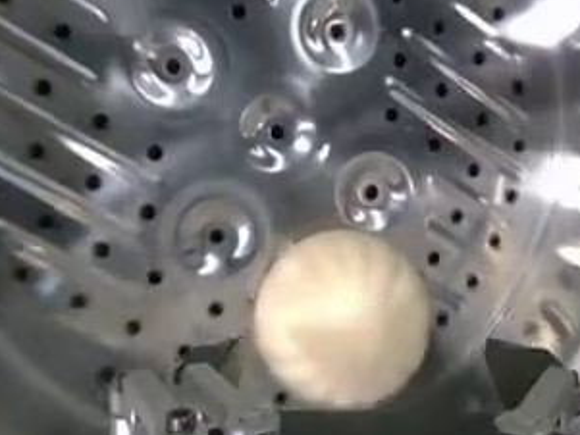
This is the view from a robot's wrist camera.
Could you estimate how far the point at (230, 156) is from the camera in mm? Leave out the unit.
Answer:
279
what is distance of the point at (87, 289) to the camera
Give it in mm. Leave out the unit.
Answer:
269
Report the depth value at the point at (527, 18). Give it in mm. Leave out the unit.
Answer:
289
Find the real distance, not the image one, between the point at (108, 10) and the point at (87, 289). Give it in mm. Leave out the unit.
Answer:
115
